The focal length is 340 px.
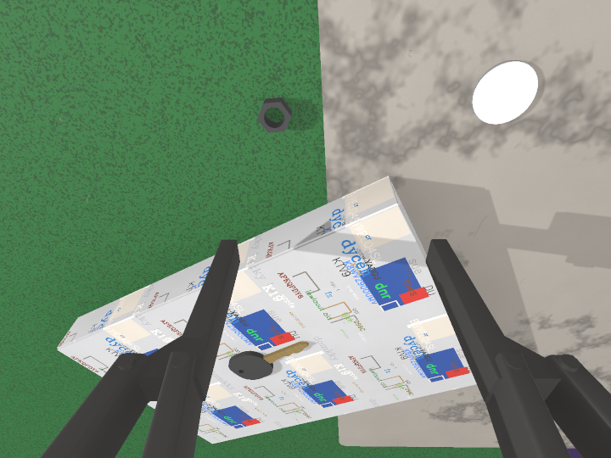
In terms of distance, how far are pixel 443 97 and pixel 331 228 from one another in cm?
7.3

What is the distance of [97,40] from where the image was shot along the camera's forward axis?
138mm

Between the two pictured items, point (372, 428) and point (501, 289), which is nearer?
point (501, 289)

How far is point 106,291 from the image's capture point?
0.229 metres

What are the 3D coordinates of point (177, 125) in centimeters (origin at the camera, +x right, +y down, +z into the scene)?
(-5.9, -4.7, 15.8)

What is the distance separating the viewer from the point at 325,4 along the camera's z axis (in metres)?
0.126

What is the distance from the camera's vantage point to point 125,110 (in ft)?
0.508

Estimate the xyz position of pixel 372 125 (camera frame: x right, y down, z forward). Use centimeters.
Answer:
(3.0, -4.6, 15.3)

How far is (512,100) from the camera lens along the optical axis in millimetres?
142

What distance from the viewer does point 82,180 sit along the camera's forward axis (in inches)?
6.99

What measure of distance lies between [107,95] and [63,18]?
3.0 centimetres

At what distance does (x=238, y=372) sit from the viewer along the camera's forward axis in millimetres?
227

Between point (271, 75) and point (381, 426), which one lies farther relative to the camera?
point (381, 426)

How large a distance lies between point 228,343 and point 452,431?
0.825 feet

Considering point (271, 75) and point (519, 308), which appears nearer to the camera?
point (271, 75)

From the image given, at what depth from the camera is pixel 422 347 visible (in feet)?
0.681

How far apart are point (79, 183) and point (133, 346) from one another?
10.6 cm
